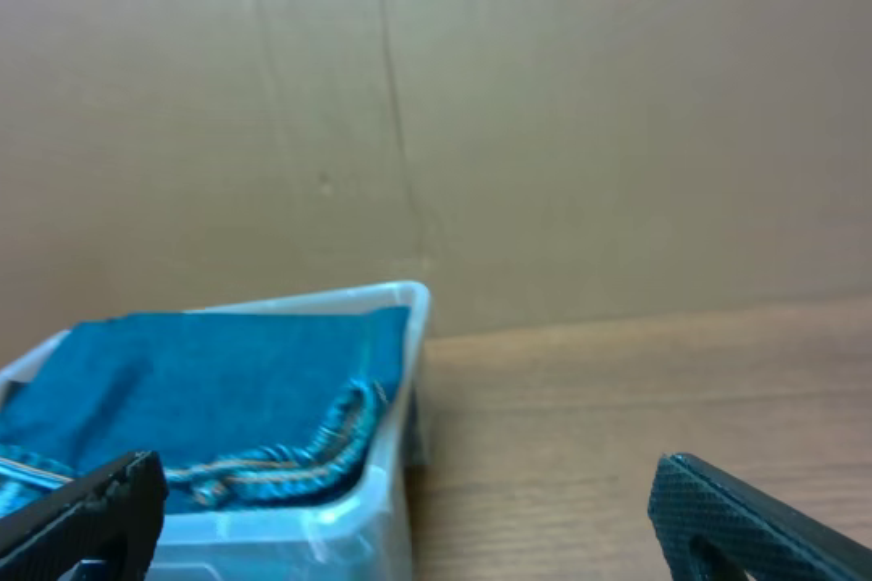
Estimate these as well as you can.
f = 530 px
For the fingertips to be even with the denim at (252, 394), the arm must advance 248 mm.
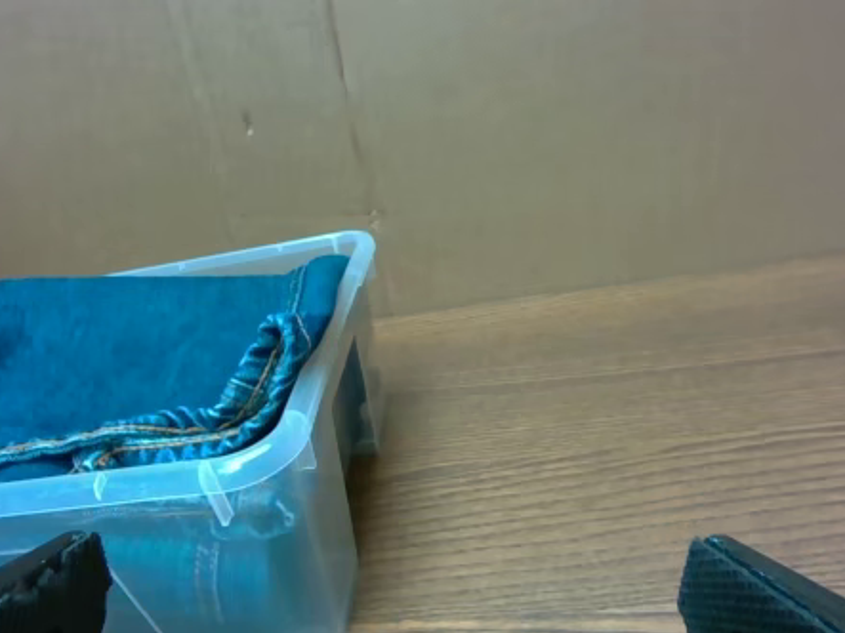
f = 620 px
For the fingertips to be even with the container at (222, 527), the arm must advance 114 mm.
